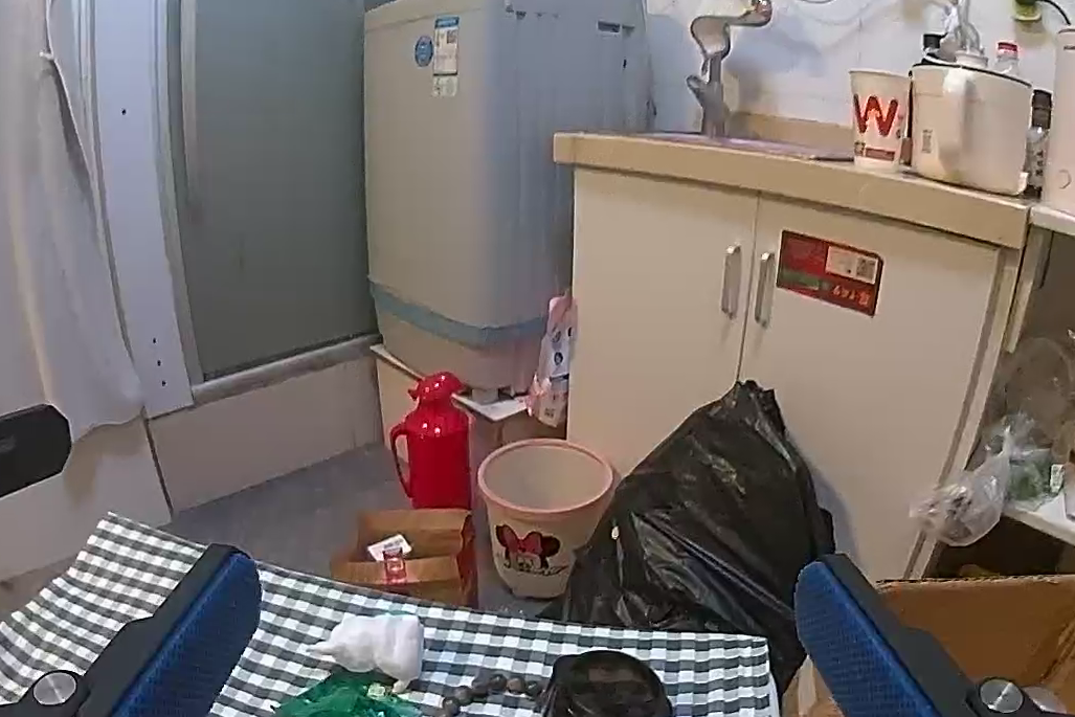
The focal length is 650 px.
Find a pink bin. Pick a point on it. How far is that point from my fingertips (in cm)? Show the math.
Where the fingertips would meet: pixel (535, 544), depth ≈ 12.9 cm
Pink bin: pixel (544, 517), depth ≈ 103.4 cm
Ahead = object depth - fingertip depth = 103.4 - 12.9 = 90.5 cm
Right of the fingertips ≈ 2.2 cm
Down from the fingertips ≈ 20.9 cm
Distance = √(ahead² + right² + down²) = √(90.5² + 2.2² + 20.9²) = 92.9 cm
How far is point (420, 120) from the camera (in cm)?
114.1
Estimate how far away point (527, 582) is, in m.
1.108
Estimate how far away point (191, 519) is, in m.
1.318
